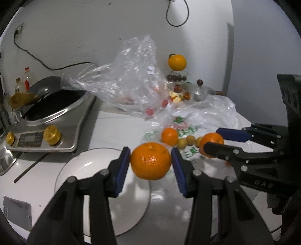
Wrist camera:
<question>nearer the camera? the white plate located at column 84, row 169 or the wok located at column 53, row 117</question>
<answer>The white plate</answer>
<question>Distance of the point at column 205, row 139 from the lens? Give it in millimetres. No need to be exact.</question>
<answer>151mm</answer>
<question>Depth check: which is nearer the camera, the point at column 131, row 139 or the point at column 189, row 167?</question>
<answer>The point at column 189, row 167</answer>
<question>what is distance of the point at column 134, row 182 to the camera
Give it in millimetres. No need to be exact.</question>
<answer>181mm</answer>
<question>Not the pixel distance, the real one: how far is the white plate located at column 84, row 169 from the wok located at column 53, row 117? Give it in millimetres. No need to be exact.</question>
<answer>168mm</answer>
<question>Camera-to-point at column 214, row 189 range? Give it in millimetres. No need to be exact.</question>
<answer>62mm</answer>
<question>Guess how far the point at column 64, row 91 is from the lens. Give it in millimetres. No need to be exact.</question>
<answer>322mm</answer>
